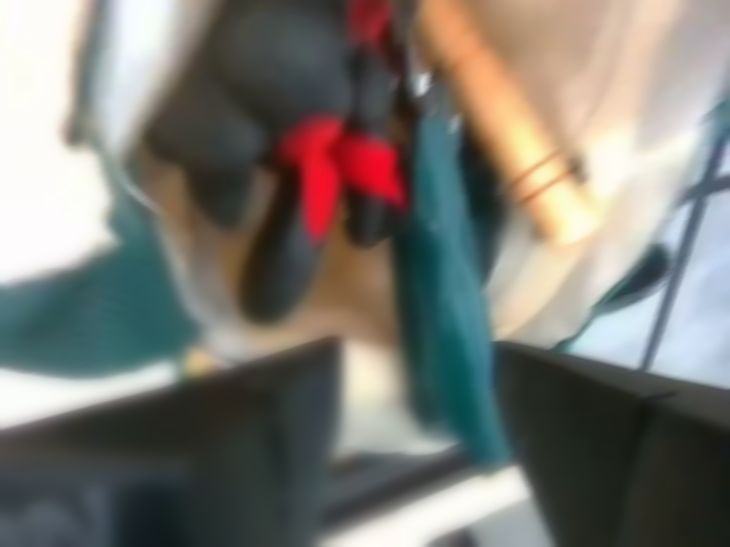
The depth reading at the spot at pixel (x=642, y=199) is 13.1 cm.
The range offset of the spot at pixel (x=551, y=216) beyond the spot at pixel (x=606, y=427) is 7.4 cm.
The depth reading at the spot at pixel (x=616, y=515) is 6.7 cm.
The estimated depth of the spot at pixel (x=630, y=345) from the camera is 190.6 cm.
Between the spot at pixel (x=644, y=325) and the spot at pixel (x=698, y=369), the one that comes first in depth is the spot at pixel (x=644, y=325).
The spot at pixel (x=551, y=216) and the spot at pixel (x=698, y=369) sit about 255.7 cm from each other.
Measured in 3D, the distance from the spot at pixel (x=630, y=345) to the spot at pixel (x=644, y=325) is 9.5 cm.
